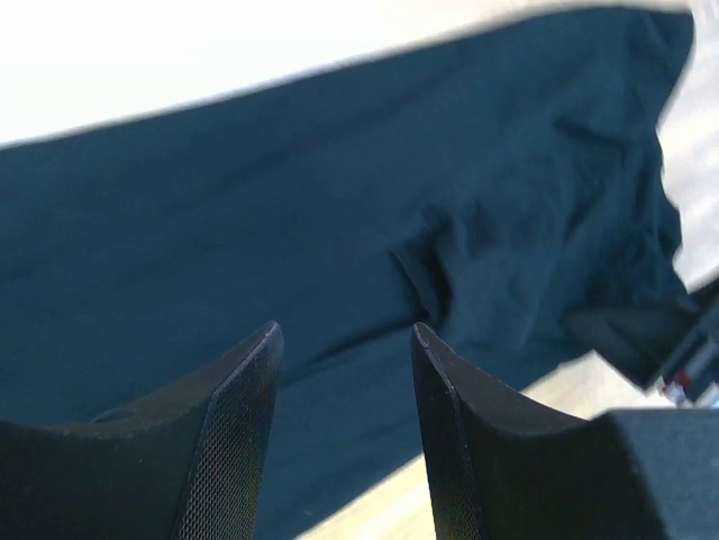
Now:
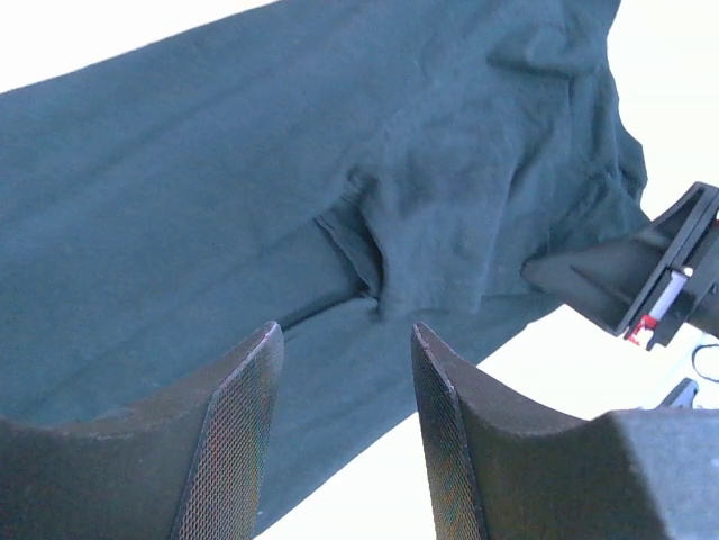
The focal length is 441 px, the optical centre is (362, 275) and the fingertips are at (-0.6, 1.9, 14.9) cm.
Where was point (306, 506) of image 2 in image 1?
[348, 509]
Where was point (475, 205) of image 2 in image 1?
[531, 251]
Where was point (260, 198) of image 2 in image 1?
[337, 229]
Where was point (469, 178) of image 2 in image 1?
[528, 227]
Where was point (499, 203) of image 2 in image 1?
[551, 252]
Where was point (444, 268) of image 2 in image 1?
[497, 306]
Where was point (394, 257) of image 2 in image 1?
[459, 291]
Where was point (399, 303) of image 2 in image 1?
[455, 334]
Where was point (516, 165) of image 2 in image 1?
[568, 220]
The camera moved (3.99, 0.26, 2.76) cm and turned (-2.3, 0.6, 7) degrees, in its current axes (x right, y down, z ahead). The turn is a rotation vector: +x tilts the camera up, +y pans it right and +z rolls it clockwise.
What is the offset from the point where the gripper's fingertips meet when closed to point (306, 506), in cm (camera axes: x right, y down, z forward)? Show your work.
Same point in image 1: (348, 509)
Lens distortion: small
Without the rotation = (348, 509) rotated by (2.3, -0.6, -7) degrees = (371, 487)
Disparity in x = 371 − 306 = 65 px
Pixels from centre = 371 − 362 = 9 px
Depth = (focal length × move right − pixels from centre × move ahead) ÷ disparity = (441 × 3.99 − 9 × 2.76) ÷ 65 = (1759.59 − 24.84) ÷ 65 = 1734.75 ÷ 65 = 26.7 cm
Right of the camera ≈ -3.5 cm
Down from the camera ≈ 14.1 cm
Offset = (right, down, depth) − fingertips = (-3.5, 14.1, 26.7) − (-0.6, 1.9, 14.9) = (-2.9, 12.2, 11.8) cm
Would the fingertips close on that exact spot? no
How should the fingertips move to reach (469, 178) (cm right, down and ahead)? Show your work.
Same point in image 1: (528, 227)
Lens distortion: small
Without the rotation = (528, 227) rotated by (2.3, -0.6, -7) degrees = (516, 190)
Disparity in x = 516 − 469 = 47 px
Pixels from centre = 516 − 362 = 154 px
Depth = (focal length × move right − pixels from centre × move ahead) ÷ disparity = (441 × 3.99 − 154 × 2.76) ÷ 47 = (1759.59 − 425.04) ÷ 47 = 1334.55 ÷ 47 = 28.4 cm
Right of the camera = (x − centre x) × depth ÷ focal length = (469 − 362) × 28.4 ÷ 441 = 6.9 cm
Down from the camera = (y − centre y) × depth ÷ focal length = (178 − 275) × 28.4 ÷ 441 = -6.2 cm
Offset = (right, down, depth) − fingertips = (6.9, -6.2, 28.4) − (-0.6, 1.9, 14.9) = (7.5, -8.1, 13.5) cm
Would the fingertips close on that exact spot? no
